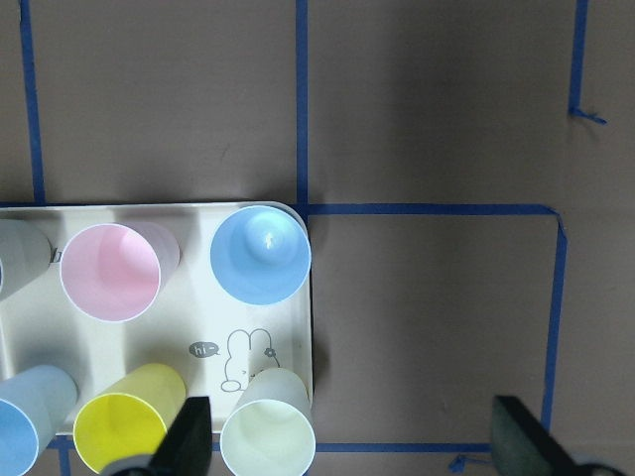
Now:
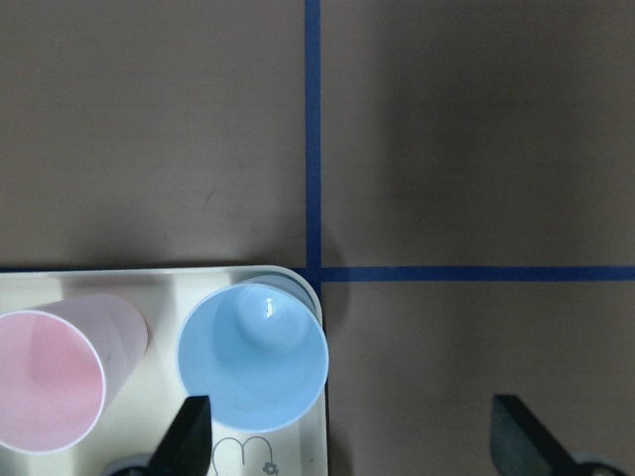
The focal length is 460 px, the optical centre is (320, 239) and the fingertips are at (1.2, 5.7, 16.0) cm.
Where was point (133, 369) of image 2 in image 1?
[171, 275]
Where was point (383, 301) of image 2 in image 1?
[352, 229]
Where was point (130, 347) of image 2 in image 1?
[170, 257]
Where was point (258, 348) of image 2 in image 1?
[261, 262]
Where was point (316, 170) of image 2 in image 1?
[304, 132]
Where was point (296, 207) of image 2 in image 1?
[289, 159]
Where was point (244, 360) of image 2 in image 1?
[252, 269]
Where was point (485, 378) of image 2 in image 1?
[426, 286]
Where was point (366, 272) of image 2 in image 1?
[340, 207]
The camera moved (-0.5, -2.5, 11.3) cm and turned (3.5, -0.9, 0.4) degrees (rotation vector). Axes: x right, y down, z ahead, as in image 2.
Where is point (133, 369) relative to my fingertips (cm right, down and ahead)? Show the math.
In image 1: (171, 275)
Lens distortion: small
Corrected for the turn = (171, 275) rotated by (-3.5, 0.9, -0.4) degrees = (178, 304)
Disparity in y = 304 - 369 = -65 px
Pixels from centre = 304 - 239 = 65 px
Depth = (focal length * move down - pixels from centre * move ahead) / disparity = (460 * (-2.5) - 65 * 11.3) / (-65) = (-1150 - 734.5) / (-65) = -1884.5 / (-65) = 29.0 cm
Right of the camera = (x - centre x) * depth / focal length = (133 - 320) * 29.0 / 460 = -11.8 cm
Down from the camera = (y - centre y) * depth / focal length = (369 - 239) * 29.0 / 460 = 8.2 cm
From the fingertips = (right, down, depth) - fingertips = (-11.8, 8.2, 29.0) - (1.2, 5.7, 16.0) = (-13.0, 2.5, 13.0) cm
Is that point where the fingertips would close? no
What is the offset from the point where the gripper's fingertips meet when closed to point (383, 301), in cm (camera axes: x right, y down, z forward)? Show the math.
In image 1: (352, 229)
Lens distortion: small
Corrected for the turn = (352, 229) rotated by (-3.5, 0.9, -0.4) degrees = (359, 257)
Disparity in y = 257 - 301 = -44 px
Pixels from centre = 257 - 239 = 18 px
Depth = (focal length * move down - pixels from centre * move ahead) / disparity = (460 * (-2.5) - 18 * 11.3) / (-44) = (-1150 - 203.4) / (-44) = -1353.4 / (-44) = 30.8 cm
Right of the camera = (x - centre x) * depth / focal length = (383 - 320) * 30.8 / 460 = 4.2 cm
Down from the camera = (y - centre y) * depth / focal length = (301 - 239) * 30.8 / 460 = 4.2 cm
From the fingertips = (right, down, depth) - fingertips = (4.2, 4.2, 30.8) - (1.2, 5.7, 16.0) = (3.0, -1.5, 14.8) cm
Is that point where the fingertips would close? no
